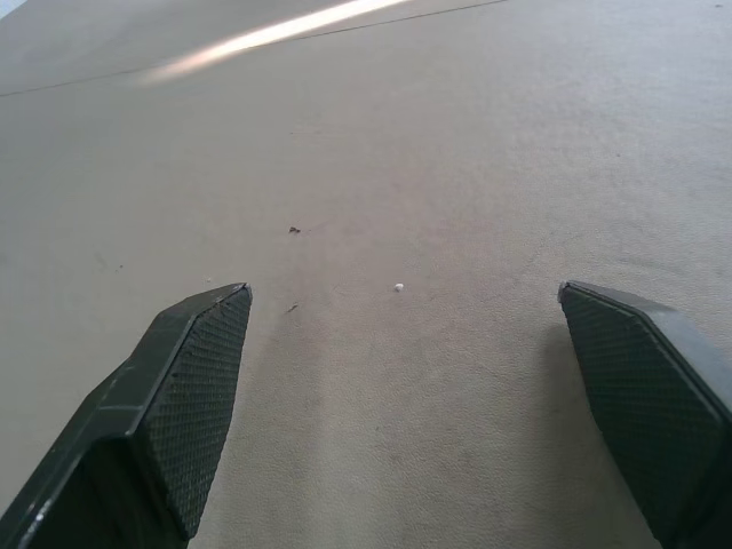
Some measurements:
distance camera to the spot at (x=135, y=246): 160 millimetres
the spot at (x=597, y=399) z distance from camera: 80 millimetres
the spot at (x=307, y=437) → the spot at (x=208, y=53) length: 244 millimetres
